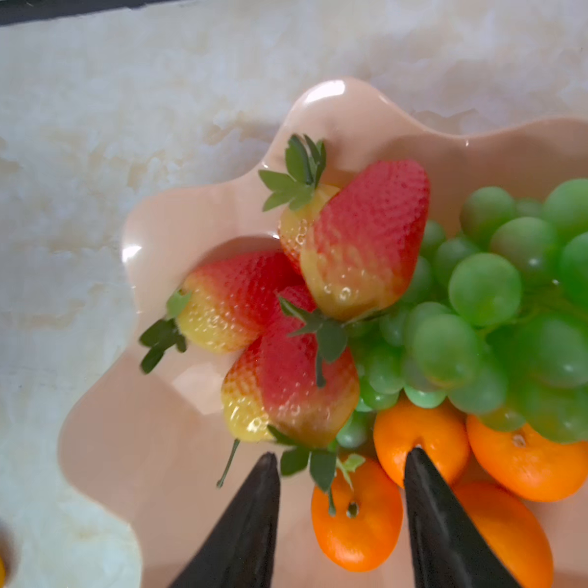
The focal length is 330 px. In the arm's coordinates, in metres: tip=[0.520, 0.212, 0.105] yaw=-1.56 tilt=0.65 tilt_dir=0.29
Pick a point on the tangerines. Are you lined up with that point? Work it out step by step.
Tangerines: at (356, 515)
Spot straight below the gripper: (371, 421)
Gap right in the image ≈ -0.005 m
Gap up in the image ≈ -0.035 m
Image right, in the arm's axes = (cos(yaw), sin(yaw)) = (cos(-1.56), sin(-1.56)) = (0.011, -1.000)
Image up, in the arm's axes = (-sin(yaw), cos(yaw)) = (1.000, 0.011)
Move = gap right × image right + gap up × image up = -0.005 × (0.011, -1.000) + (-0.035) × (1.000, 0.011) = (-0.035, 0.005) m
Goal = tip + move = (0.520, 0.212) + (-0.035, 0.005) = (0.485, 0.217) m
Length of the move = √((-0.035)² + 0.005²) = 0.035 m
Lined up (within 0.02 m)? 0.035 ≥ 0.02, so no
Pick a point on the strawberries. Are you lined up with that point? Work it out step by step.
Strawberries: at (362, 238)
Spot straight below the gripper: (371, 421)
Gap right in the image ≈ 0.006 m (measured in the arm's xy plane; from this camera angle, the point appears left of the landing spot)
Gap up in the image ≈ 0.064 m
Image right, in the arm's axes = (cos(yaw), sin(yaw)) = (cos(-1.56), sin(-1.56)) = (0.011, -1.000)
Image up, in the arm's axes = (-sin(yaw), cos(yaw)) = (1.000, 0.011)
Move = gap right × image right + gap up × image up = 0.006 × (0.011, -1.000) + 0.064 × (1.000, 0.011) = (0.064, -0.005) m
Goal = tip + move = (0.520, 0.212) + (0.064, -0.005) = (0.584, 0.207) m
Length of the move = √(0.064² + (-0.005)²) = 0.064 m
Lined up (within 0.02 m)? 0.064 ≥ 0.02, so no
